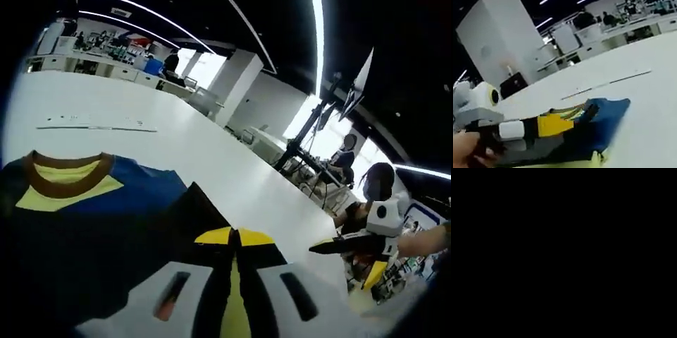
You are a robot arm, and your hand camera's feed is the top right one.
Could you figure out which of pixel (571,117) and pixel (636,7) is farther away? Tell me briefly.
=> Measured from the camera, the farther of pixel (571,117) and pixel (636,7) is pixel (636,7).
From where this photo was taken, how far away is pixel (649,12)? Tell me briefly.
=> The camera sees pixel (649,12) at a depth of 4.76 m.
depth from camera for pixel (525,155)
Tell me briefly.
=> From the viewpoint of this photo, pixel (525,155) is 0.31 m away.
